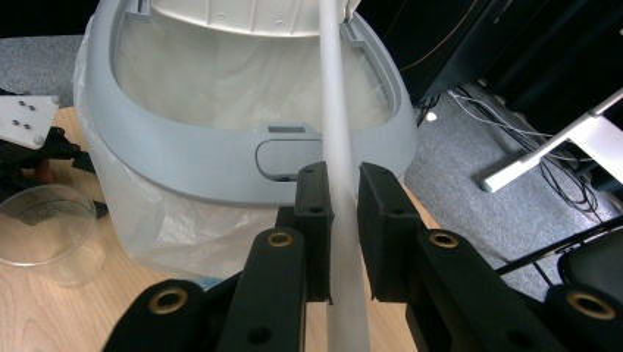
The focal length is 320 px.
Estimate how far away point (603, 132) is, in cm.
133.3
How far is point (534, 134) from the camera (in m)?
1.722
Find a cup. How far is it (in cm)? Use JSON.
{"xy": [50, 245], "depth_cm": 32.3}
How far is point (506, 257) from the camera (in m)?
1.274
